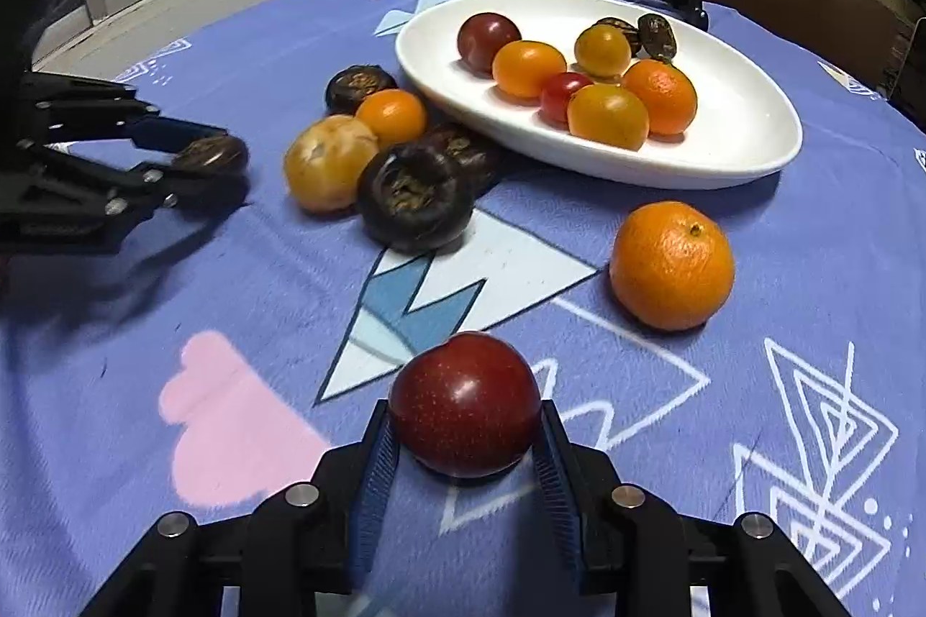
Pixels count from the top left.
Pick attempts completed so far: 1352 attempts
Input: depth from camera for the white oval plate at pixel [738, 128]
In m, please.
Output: 0.225
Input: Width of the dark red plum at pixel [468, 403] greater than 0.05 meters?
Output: nope
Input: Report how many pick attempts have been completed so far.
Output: 1352 pick attempts have been completed so far.
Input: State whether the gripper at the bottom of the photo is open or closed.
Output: The gripper is partly open, with its jaws closed around a round dark red fruit.
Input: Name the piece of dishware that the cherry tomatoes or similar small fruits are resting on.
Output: a white oval plate
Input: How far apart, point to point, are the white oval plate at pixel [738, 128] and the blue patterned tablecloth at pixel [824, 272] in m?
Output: 0.110
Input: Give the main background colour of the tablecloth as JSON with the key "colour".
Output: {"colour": "blue"}
